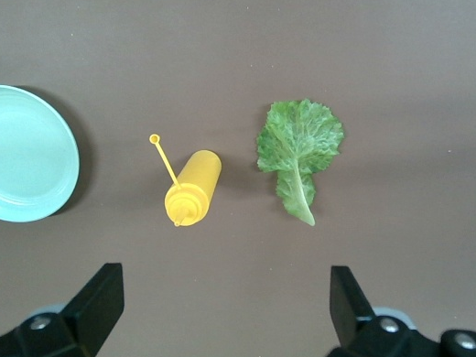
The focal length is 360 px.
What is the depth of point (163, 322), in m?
0.581
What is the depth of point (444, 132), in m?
0.494
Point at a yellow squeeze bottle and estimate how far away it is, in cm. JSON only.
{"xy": [189, 198], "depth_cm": 36.5}
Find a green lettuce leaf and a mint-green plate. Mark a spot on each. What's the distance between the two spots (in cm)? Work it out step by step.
Green lettuce leaf: pixel (300, 138), depth ≈ 48.3 cm
Mint-green plate: pixel (17, 148), depth ≈ 50.8 cm
Gap across the image ≈ 40.5 cm
Depth gap = 50.8 - 48.3 = 2.5 cm
Distance = sqrt(gap across the image^2 + depth gap^2) = sqrt(40.5^2 + 2.5^2) = 40.6 cm
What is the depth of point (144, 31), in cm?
46.9
